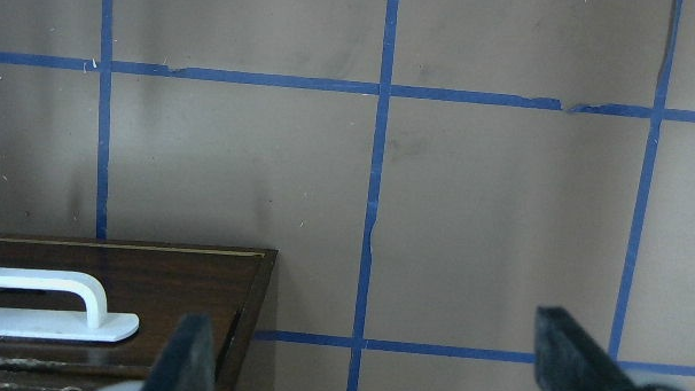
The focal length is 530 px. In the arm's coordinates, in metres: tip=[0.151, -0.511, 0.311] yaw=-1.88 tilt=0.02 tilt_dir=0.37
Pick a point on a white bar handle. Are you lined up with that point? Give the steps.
White bar handle: pixel (82, 284)
Spot straight below the gripper: (352, 163)
Error right in the image: about -0.180 m
Error up in the image: about -0.058 m
Image right, in the arm's axes = (cos(yaw), sin(yaw)) = (cos(-1.88), sin(-1.88)) = (-0.304, -0.953)
Image up, in the arm's axes = (-sin(yaw), cos(yaw)) = (0.953, -0.304)
Move = error right * image right + error up * image up = -0.180 * (-0.304, -0.953) + (-0.058) * (0.953, -0.304) = (-0.001, 0.189) m
Target = tip + move = (0.151, -0.511) + (-0.001, 0.189) = (0.150, -0.322) m
Length of the move = sqrt((-0.001)^2 + 0.189^2) = 0.189 m
Lined up (within 0.02 m)? 0.189 >= 0.02, so no
